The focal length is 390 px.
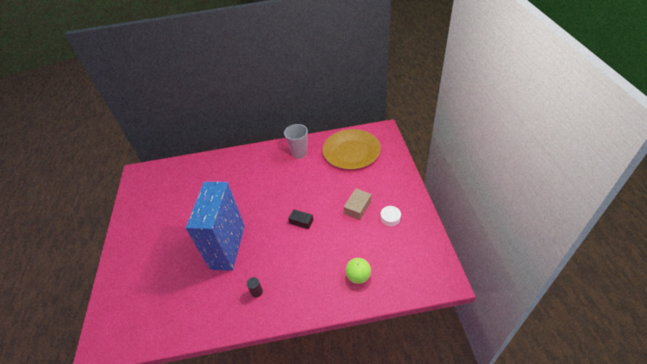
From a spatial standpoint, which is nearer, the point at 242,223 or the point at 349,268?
the point at 349,268

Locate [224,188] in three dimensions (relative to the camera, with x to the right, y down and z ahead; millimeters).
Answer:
(-253, 16, 1006)

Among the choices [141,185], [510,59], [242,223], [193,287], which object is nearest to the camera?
[510,59]

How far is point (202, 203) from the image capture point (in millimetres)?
978

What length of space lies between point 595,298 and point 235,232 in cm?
151.0

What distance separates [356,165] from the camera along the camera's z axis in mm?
1278

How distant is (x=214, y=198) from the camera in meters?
0.984

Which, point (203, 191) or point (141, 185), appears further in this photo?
point (141, 185)

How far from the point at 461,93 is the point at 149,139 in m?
1.134

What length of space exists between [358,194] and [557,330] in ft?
3.476

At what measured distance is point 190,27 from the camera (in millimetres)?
1218

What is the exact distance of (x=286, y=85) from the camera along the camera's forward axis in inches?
56.12

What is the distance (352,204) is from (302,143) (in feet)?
0.935

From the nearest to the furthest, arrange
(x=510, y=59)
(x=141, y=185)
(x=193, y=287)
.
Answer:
(x=510, y=59) < (x=193, y=287) < (x=141, y=185)

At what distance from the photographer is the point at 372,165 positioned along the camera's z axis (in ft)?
4.234

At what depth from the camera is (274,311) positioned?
0.980m

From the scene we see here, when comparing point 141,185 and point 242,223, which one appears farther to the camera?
point 141,185

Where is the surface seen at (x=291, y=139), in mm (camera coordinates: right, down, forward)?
(-104, -136, 1265)

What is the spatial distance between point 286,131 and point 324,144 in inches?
5.59

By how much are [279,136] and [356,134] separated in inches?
14.29

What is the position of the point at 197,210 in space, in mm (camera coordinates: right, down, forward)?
(-310, 70, 963)

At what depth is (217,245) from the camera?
38.50 inches

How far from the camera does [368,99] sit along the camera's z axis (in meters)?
1.530
